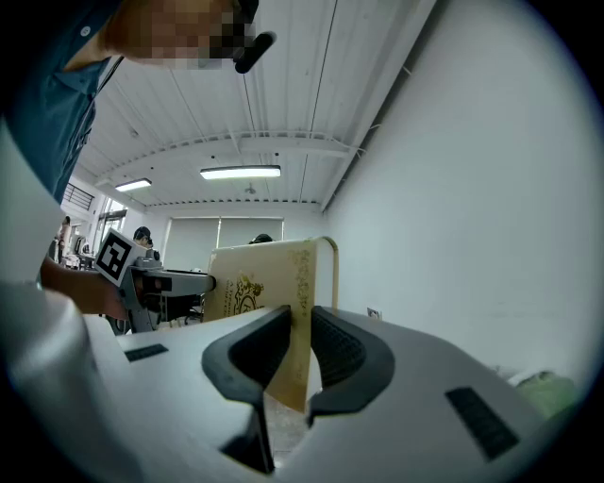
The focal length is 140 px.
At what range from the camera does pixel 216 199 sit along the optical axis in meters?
3.16

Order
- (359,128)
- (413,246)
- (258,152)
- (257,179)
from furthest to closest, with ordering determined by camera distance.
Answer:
1. (257,179)
2. (258,152)
3. (359,128)
4. (413,246)

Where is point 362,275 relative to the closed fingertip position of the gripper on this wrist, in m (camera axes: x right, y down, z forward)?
(0.710, 0.389, 1.529)

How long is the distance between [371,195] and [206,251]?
3815mm

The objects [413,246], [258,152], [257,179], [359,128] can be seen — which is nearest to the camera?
[413,246]

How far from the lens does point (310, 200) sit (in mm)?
3231

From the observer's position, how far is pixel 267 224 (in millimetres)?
3544

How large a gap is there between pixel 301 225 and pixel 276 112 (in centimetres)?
249.3

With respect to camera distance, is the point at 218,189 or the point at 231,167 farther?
the point at 218,189

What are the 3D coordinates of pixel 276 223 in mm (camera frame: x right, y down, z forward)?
(-717, -424, 3575)

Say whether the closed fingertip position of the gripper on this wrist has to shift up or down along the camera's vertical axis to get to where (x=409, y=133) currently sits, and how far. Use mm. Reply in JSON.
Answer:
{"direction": "up", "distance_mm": 868}

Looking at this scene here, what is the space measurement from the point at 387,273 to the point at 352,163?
153.8 centimetres

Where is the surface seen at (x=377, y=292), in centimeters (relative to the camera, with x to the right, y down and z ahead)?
(73.0, 54.1, 130.8)

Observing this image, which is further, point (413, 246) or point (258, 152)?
point (258, 152)

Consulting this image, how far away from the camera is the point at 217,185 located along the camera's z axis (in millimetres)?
2577

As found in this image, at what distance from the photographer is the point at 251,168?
169.1 centimetres

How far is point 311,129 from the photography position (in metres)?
1.43

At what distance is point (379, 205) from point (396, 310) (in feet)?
3.22

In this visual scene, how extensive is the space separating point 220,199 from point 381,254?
3.59 metres

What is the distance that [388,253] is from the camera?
118.3cm

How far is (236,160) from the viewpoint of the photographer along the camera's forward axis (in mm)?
1957

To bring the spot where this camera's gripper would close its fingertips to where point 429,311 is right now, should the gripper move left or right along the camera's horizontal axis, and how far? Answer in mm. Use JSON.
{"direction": "right", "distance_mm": 811}

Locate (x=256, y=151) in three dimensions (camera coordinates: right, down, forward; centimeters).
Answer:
(-62.0, -112.2, 158.7)

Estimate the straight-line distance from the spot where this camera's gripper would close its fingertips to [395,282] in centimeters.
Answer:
125.8

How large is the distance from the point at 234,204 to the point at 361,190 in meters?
3.01

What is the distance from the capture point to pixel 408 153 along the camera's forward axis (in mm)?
851
